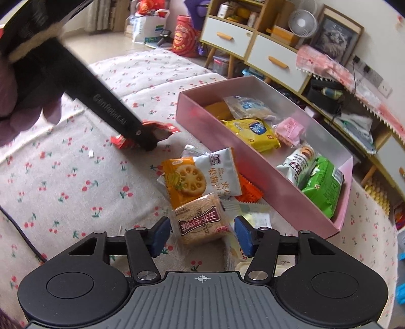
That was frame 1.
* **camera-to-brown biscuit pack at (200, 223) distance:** 14.5 centimetres
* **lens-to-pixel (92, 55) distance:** 114.2 centimetres
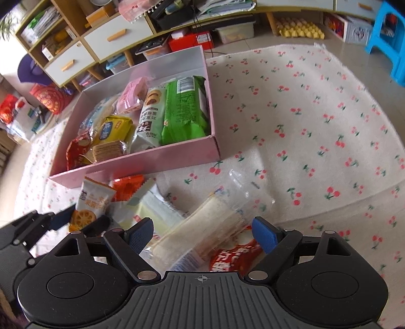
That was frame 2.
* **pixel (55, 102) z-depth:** 104.0 centimetres
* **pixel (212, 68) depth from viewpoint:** 28.2 centimetres
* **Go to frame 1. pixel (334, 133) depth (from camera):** 82.4 centimetres
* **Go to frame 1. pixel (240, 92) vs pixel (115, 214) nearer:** pixel (115, 214)
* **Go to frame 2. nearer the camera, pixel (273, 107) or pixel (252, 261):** pixel (252, 261)
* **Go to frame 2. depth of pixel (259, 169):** 18.7 centimetres
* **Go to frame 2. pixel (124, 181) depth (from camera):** 21.7 centimetres
